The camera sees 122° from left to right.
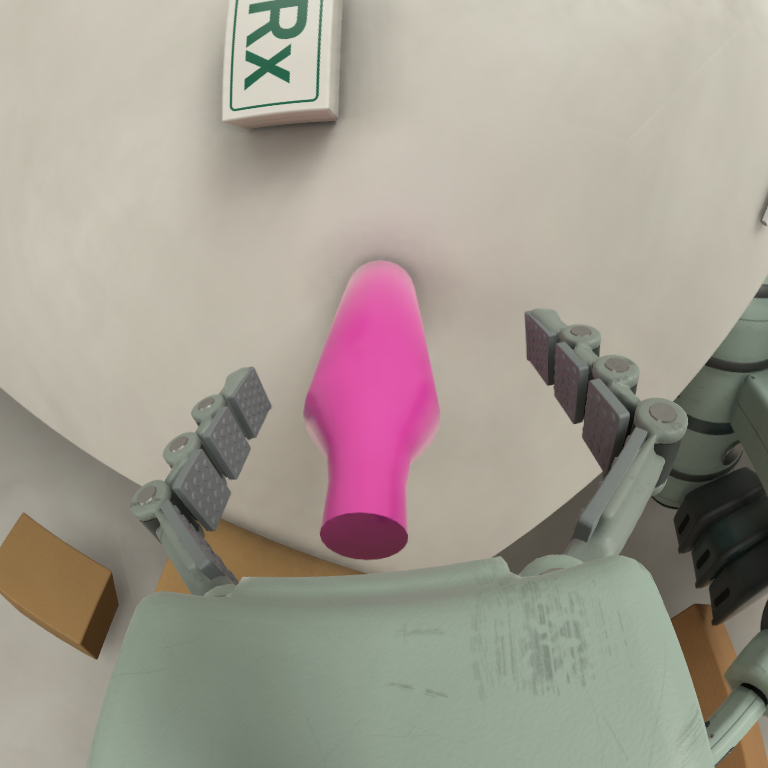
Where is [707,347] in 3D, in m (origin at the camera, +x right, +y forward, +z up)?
(0.334, 0.264, 0.038)

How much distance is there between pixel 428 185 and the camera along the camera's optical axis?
0.21 m

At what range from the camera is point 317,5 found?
0.12 metres

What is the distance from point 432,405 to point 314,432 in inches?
1.56

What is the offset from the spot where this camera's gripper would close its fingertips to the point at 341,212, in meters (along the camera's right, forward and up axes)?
(-0.031, 0.072, 0.105)

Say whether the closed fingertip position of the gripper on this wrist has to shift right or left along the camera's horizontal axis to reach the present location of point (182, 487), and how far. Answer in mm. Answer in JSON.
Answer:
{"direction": "left", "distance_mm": 62}

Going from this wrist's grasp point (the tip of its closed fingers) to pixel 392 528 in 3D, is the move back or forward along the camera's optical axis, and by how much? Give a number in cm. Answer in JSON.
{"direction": "back", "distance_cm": 6.8}

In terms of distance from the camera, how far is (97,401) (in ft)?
1.02

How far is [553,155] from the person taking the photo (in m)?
0.19

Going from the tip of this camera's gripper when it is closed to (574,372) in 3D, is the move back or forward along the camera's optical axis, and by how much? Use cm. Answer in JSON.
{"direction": "back", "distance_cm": 5.2}

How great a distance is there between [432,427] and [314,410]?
39mm

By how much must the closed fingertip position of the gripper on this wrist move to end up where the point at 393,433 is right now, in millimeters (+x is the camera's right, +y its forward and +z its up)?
(0, -47, -24)

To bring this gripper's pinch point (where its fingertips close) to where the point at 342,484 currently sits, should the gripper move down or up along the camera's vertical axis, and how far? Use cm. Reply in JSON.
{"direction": "down", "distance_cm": 3.5}

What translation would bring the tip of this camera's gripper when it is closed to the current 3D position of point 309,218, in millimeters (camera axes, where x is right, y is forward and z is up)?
(-53, 74, 103)

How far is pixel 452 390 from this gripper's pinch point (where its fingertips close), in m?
0.16

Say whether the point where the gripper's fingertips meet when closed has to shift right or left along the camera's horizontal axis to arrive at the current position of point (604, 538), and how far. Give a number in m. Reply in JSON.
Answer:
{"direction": "right", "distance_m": 0.040}

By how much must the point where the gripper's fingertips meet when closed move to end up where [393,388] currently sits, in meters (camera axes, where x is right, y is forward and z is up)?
(0.001, -0.041, -0.011)

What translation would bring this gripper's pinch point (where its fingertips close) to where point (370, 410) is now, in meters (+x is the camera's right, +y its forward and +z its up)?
(-0.006, -0.045, -0.018)

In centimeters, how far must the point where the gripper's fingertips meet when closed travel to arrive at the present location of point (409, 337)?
1.7

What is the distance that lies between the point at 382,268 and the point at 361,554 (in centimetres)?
17.2
